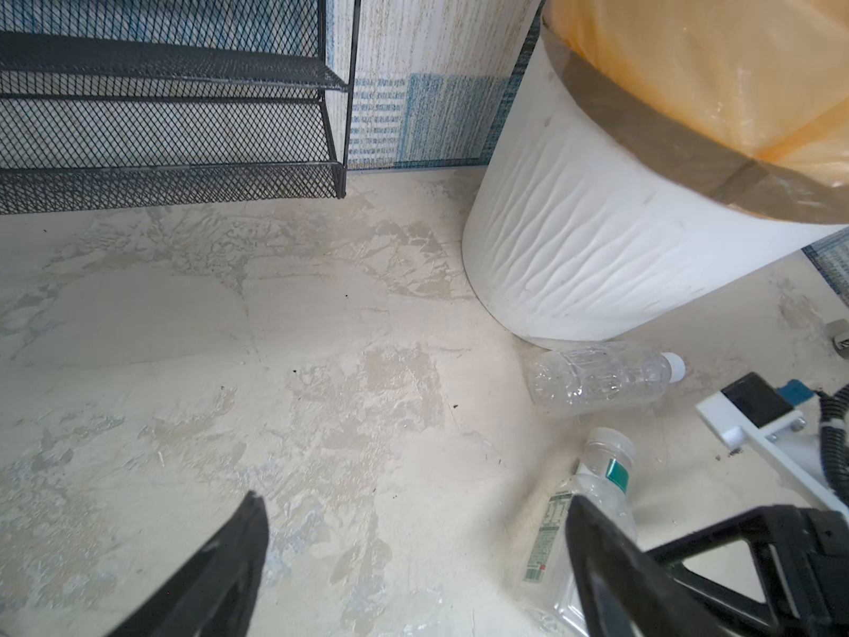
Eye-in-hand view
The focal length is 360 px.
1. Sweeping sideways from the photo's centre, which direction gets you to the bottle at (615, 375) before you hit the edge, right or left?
right
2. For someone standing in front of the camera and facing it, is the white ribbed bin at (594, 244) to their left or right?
left
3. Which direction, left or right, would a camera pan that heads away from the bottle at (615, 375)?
left
